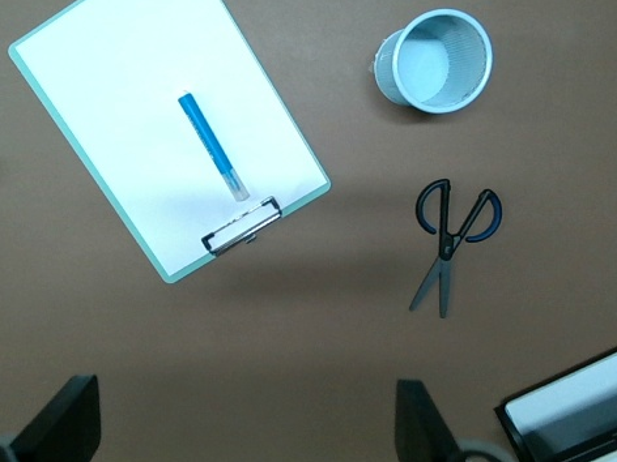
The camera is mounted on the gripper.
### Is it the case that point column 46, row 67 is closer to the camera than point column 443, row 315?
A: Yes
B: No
A: Yes

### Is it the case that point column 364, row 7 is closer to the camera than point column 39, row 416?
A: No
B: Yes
A: No

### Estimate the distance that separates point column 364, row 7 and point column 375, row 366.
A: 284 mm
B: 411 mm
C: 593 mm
B: 411 mm

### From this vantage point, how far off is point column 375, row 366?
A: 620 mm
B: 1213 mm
A: 620 mm

